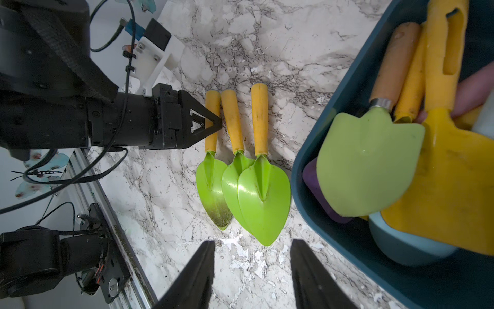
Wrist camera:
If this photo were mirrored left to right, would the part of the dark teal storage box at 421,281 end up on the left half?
yes
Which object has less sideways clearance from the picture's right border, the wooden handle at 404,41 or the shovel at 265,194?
the wooden handle
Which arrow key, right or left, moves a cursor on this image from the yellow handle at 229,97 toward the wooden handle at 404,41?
right
